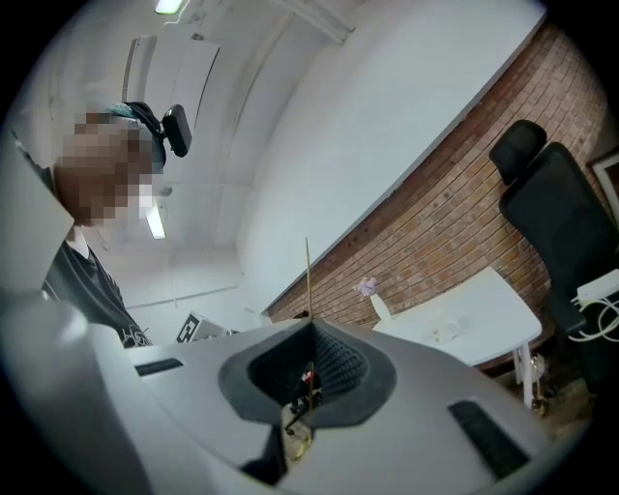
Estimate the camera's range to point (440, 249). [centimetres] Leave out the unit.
68.2
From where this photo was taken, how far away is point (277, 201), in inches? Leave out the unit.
64.6
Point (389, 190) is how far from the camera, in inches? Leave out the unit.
30.9
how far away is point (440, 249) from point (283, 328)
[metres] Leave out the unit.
0.972
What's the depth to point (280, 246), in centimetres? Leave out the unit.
167.1
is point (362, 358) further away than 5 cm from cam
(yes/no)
Yes.
